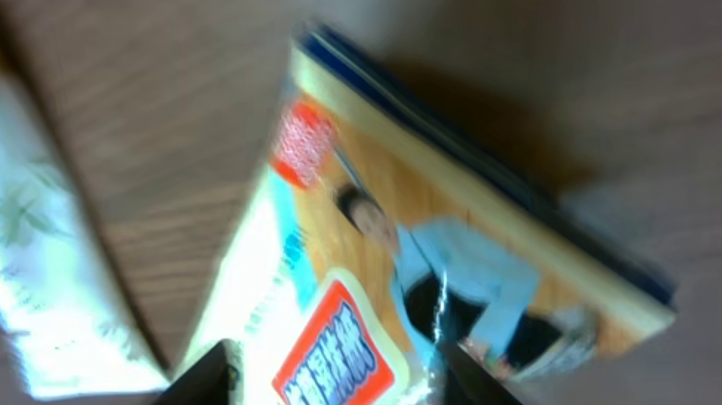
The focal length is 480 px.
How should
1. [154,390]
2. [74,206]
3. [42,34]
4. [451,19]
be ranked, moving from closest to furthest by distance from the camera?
[451,19], [42,34], [74,206], [154,390]

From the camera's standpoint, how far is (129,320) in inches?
9.53

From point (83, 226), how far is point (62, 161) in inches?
1.27

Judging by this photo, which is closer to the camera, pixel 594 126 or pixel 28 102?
pixel 594 126

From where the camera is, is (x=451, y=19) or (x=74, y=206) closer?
(x=451, y=19)

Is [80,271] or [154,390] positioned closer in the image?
[80,271]

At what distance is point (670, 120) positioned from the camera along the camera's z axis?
15.4 centimetres

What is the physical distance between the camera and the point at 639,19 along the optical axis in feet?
0.46

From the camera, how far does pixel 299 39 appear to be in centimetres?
15.6

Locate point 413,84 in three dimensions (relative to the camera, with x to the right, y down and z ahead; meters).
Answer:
(0.017, -0.039, 0.159)

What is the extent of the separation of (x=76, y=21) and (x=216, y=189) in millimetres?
79

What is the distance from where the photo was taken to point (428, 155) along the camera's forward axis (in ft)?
0.43

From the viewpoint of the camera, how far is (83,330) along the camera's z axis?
22.0 cm

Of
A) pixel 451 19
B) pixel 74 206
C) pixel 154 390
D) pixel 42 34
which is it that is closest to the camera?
pixel 451 19

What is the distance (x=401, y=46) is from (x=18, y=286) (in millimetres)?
183

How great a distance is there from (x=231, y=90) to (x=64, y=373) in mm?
177

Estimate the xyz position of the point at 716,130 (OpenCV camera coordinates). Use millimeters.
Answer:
(110, -22, 154)

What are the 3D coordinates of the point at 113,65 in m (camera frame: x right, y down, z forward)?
(-0.092, -0.051, 0.171)

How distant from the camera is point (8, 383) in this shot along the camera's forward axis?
304 mm

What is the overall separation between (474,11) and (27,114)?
0.17 meters

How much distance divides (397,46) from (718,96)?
0.319 ft

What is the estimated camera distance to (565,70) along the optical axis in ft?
0.49

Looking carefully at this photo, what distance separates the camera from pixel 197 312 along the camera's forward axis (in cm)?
23.5
